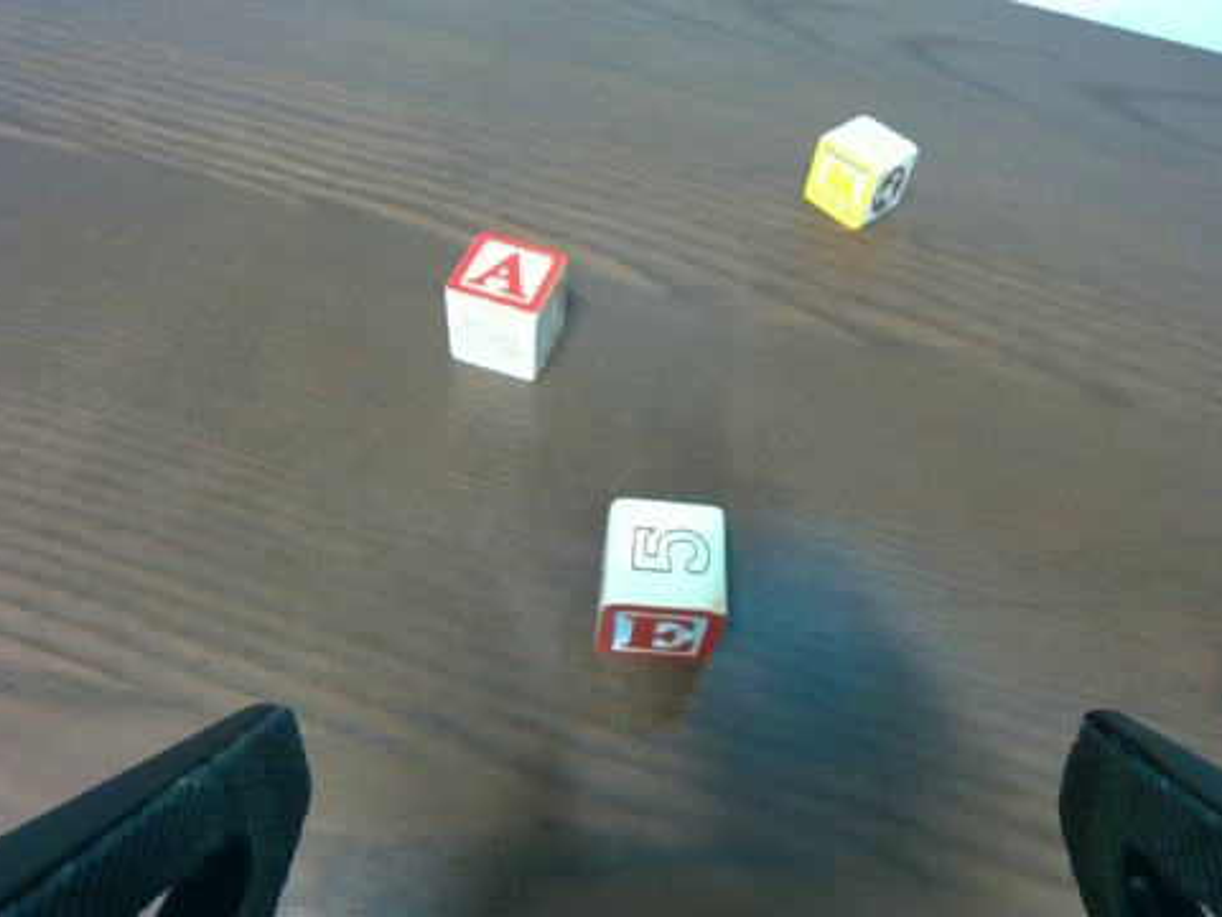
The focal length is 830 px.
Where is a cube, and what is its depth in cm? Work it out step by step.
Location: (505, 289)
Opposite edges: (486, 369), (521, 243)
Apparent span = sqrt((521 - 486)^2 + (369 - 243)^2) = 131 px
Physical span: about 4.1 cm
Depth = focal length * physical span / apparent span = 830 * 4.1 / 131 = 26.0 cm
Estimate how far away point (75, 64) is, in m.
0.34
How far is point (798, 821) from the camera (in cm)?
20.2
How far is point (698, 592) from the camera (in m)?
0.20
